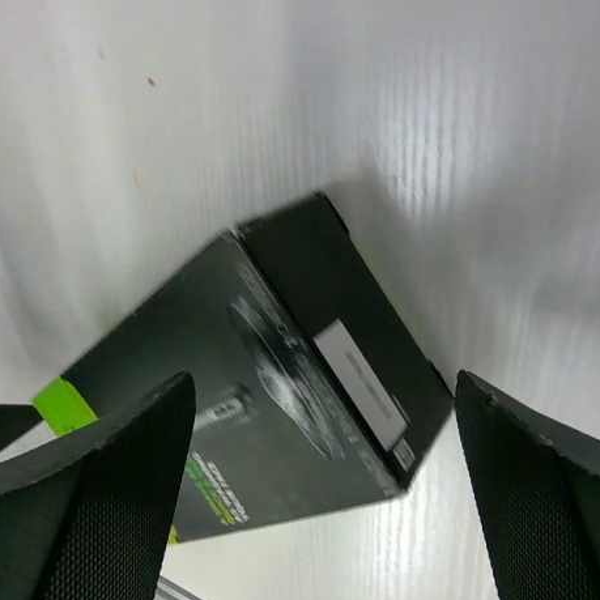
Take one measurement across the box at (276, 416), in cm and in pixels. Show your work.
True size ≈ 9.4 cm
Edge pixels: (164, 283), (352, 505)
Apparent size = √((352 − 164)² + (505 − 283)²) = 291 px
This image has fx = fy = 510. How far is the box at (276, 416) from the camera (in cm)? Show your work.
Distance = focal length × true size / apparent size = 510 × 9.4 / 291 = 16.5 cm
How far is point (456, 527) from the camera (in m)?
0.219
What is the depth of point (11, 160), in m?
0.275
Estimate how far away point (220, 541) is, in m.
0.322
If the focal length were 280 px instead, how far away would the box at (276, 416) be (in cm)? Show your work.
Distance = focal length × true size / apparent size = 280 × 9.4 / 291 = 9.0 cm
